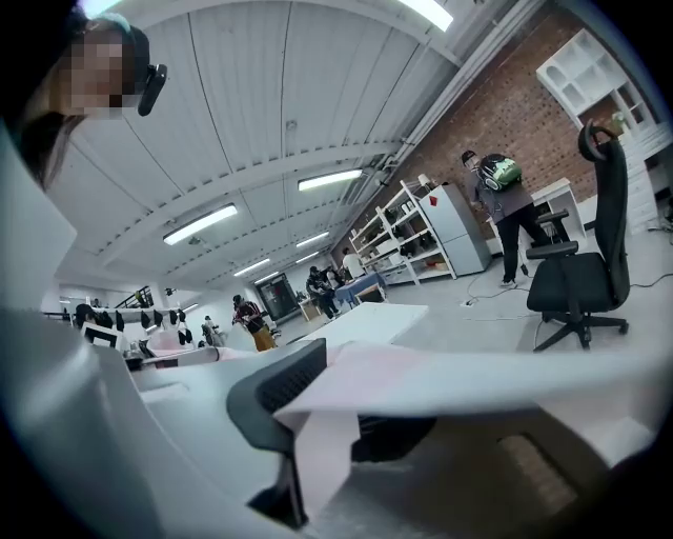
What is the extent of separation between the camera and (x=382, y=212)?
3.387 metres

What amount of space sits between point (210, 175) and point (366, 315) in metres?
2.391

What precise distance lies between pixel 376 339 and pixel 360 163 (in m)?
3.205

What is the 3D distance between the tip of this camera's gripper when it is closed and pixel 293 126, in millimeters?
2338

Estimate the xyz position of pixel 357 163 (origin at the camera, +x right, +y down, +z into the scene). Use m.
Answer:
(0.400, -2.009, 2.853)

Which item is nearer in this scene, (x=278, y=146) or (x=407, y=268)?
(x=278, y=146)

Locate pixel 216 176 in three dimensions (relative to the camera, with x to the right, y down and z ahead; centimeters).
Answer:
(-157.6, -115.2, 162.8)

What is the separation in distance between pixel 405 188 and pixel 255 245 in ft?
12.908

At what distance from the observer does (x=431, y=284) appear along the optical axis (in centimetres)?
284.6

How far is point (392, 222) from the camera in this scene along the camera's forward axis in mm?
3448

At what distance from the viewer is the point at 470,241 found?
1972 millimetres

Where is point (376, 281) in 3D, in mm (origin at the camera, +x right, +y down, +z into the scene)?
(668, 283, 2596)

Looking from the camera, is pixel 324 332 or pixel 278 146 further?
pixel 278 146

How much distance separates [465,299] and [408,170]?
9.021 feet

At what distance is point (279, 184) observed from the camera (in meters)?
2.499

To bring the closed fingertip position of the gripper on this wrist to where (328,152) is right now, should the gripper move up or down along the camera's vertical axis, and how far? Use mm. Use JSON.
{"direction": "up", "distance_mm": 1831}

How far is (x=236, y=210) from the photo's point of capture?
1992mm

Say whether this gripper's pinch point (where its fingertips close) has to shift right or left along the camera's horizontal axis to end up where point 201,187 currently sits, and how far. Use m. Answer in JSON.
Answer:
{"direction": "left", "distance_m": 1.779}

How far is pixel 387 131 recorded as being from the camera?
7.506ft

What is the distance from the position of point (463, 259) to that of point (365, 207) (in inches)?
128.27

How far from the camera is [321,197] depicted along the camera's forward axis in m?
3.603

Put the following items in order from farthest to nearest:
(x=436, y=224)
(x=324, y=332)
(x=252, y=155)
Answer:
(x=436, y=224), (x=252, y=155), (x=324, y=332)

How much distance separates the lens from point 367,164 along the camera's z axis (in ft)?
10.211

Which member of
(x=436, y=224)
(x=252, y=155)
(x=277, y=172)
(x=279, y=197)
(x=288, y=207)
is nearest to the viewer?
(x=252, y=155)

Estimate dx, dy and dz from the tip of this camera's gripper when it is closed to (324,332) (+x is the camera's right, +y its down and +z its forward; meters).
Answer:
(-0.078, 0.408, 0.931)

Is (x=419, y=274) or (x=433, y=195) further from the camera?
(x=419, y=274)

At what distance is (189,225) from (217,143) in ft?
3.724
